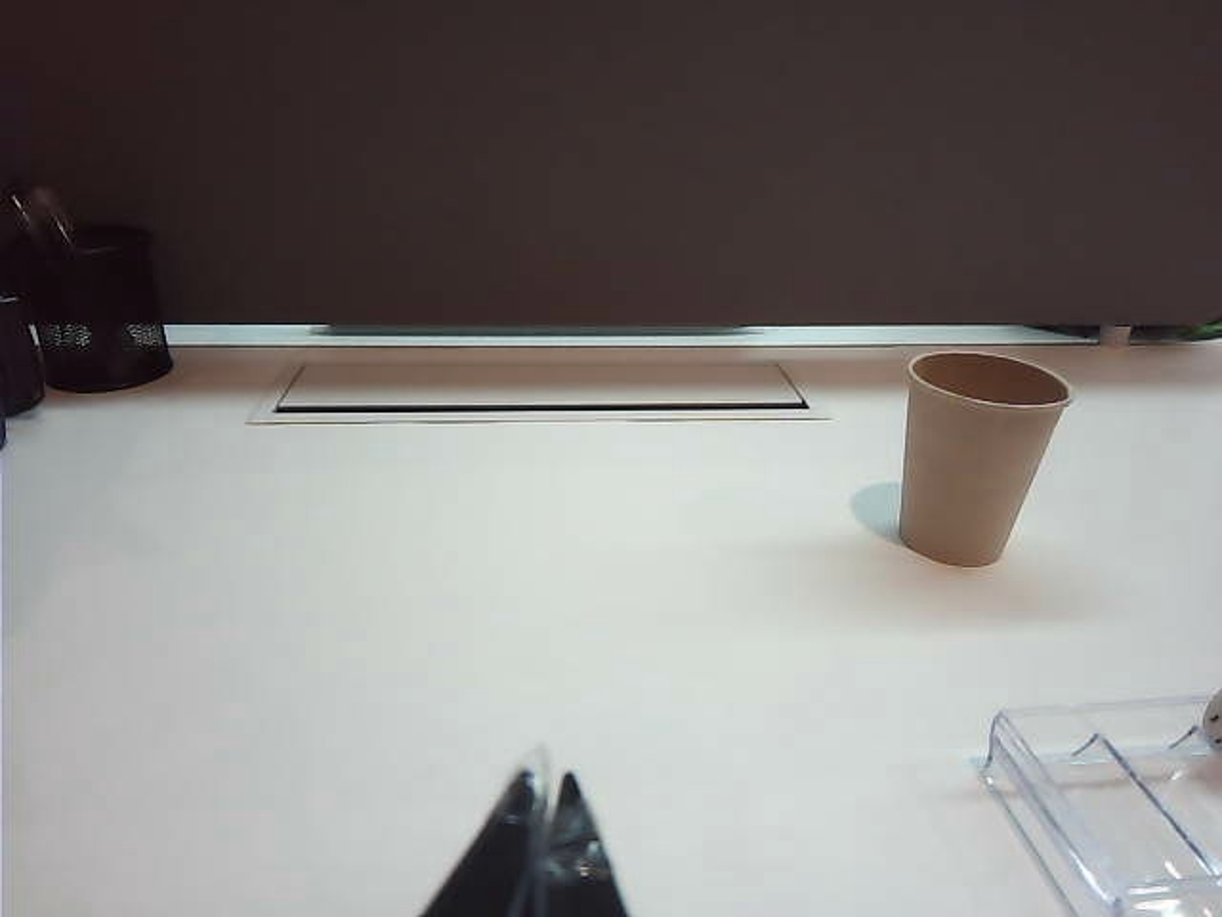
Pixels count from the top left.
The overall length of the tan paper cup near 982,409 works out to 4 in.
